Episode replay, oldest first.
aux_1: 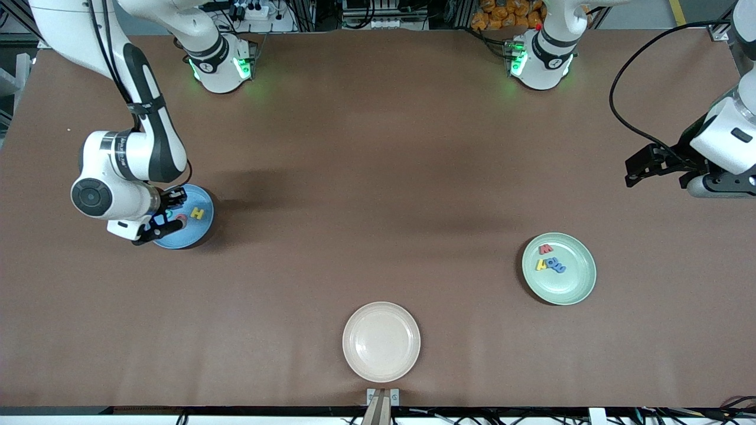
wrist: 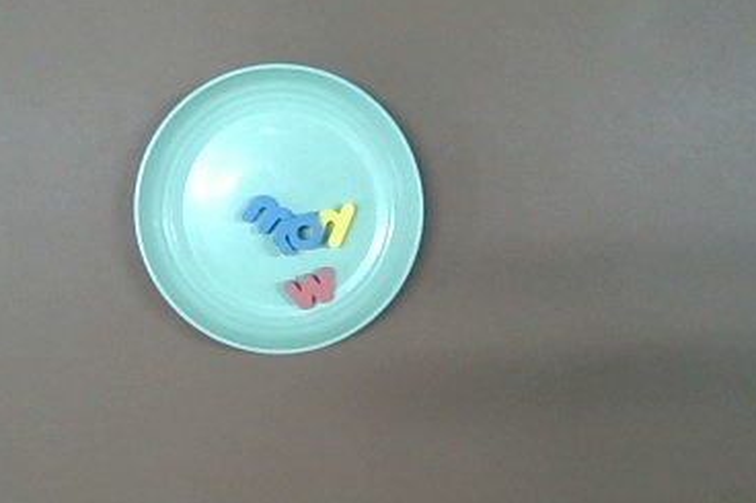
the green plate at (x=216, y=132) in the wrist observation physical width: 20.0 centimeters
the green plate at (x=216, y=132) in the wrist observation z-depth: 56.5 centimeters
